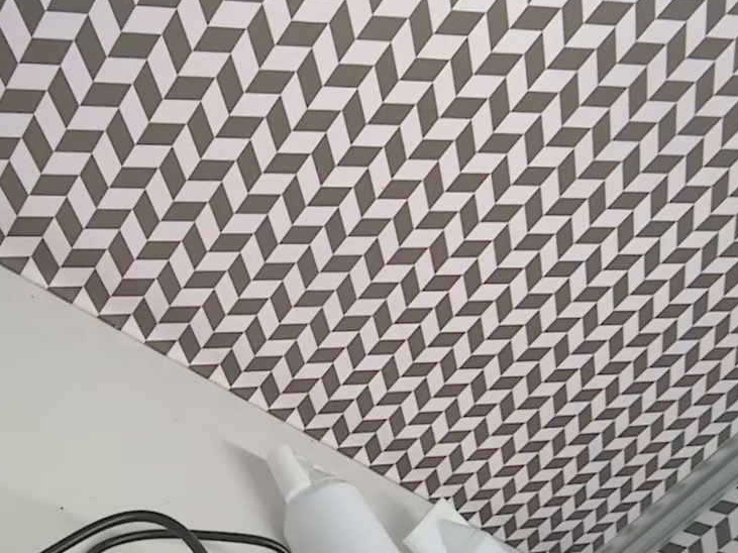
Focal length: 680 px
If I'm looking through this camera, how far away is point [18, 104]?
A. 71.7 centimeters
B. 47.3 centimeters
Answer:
B
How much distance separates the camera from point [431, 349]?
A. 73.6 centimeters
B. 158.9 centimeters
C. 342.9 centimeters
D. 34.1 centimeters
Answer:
A
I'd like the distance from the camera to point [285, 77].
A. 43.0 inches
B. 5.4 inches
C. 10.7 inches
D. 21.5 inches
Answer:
D
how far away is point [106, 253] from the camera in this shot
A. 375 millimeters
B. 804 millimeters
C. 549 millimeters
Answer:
C
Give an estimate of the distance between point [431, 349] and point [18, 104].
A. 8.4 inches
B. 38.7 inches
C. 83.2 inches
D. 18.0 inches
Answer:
D
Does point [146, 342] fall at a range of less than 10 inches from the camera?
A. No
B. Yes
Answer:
A
